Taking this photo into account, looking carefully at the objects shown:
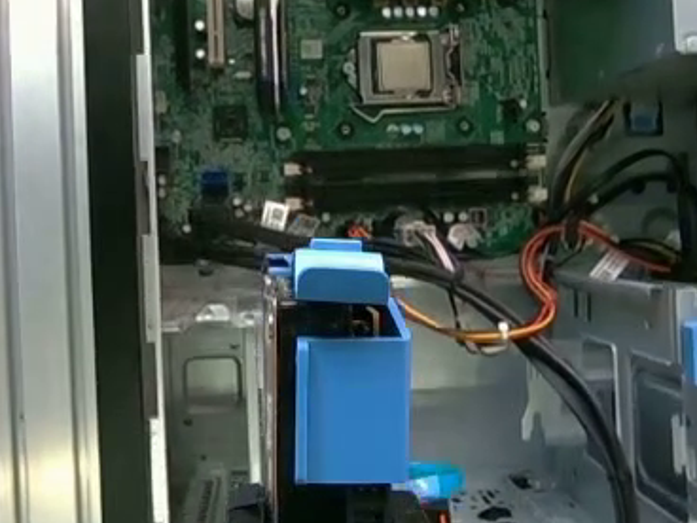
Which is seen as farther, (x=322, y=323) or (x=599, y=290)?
(x=599, y=290)

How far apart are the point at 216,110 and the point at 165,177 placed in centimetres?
5.1

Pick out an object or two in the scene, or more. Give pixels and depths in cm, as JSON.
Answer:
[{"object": "disk", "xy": [351, 387], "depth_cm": 13.2}]

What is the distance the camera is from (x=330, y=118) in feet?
1.516

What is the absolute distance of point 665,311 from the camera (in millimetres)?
352

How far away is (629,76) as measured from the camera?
0.394 m

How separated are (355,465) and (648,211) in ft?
1.372

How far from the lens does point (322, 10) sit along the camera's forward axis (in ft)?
1.506

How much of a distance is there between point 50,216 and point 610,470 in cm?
34.9

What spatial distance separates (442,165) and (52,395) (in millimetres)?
285

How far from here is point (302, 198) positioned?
45.6 centimetres

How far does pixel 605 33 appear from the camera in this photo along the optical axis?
405 millimetres

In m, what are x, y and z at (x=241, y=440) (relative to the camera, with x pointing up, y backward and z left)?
(-0.113, -0.478, 0.068)

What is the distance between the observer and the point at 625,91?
0.447m

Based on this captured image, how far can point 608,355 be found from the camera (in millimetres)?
406

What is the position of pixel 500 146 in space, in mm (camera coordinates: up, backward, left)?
(72, -471, -94)

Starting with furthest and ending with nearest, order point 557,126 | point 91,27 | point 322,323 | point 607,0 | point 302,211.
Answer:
1. point 557,126
2. point 302,211
3. point 607,0
4. point 91,27
5. point 322,323

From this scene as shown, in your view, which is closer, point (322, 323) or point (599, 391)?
point (322, 323)
